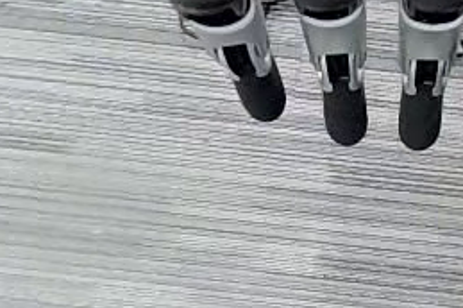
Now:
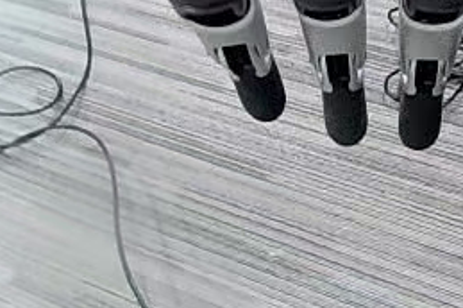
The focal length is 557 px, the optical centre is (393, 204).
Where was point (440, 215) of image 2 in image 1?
[275, 153]
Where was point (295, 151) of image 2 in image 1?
[97, 114]
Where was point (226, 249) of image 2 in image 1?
[38, 239]
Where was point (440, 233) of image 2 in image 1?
[279, 171]
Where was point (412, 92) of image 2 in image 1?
on the gripper
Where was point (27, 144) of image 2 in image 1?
out of view
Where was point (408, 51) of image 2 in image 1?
on the gripper
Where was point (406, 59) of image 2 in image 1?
on the gripper
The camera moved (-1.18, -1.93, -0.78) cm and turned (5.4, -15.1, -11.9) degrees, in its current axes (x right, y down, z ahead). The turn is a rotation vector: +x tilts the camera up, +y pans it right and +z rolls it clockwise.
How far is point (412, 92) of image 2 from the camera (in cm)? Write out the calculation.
Same point in image 1: it moves with the camera, so can't triangulate
Estimated depth ≈ 16.8 cm
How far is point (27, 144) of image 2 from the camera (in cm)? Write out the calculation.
Same point in image 1: out of view, so can't triangulate
Estimated depth ≈ 79.3 cm
